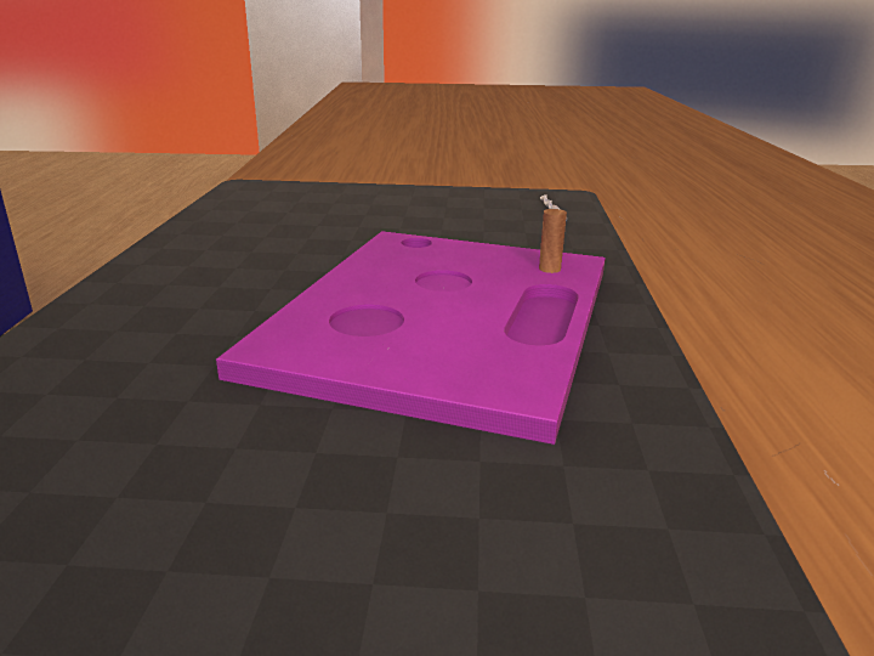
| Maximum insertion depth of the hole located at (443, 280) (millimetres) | 3 |
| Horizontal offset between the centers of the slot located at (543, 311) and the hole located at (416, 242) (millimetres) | 141 |
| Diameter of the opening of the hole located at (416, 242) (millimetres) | 22 |
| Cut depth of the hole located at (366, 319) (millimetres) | 3 |
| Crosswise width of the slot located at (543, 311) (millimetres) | 33 |
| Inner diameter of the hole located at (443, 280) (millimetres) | 36 |
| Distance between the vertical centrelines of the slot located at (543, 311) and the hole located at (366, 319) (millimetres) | 101 |
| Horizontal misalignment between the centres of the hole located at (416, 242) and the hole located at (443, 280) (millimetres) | 75 |
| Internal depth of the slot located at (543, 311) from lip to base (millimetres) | 9 |
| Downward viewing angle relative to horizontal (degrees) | 26 |
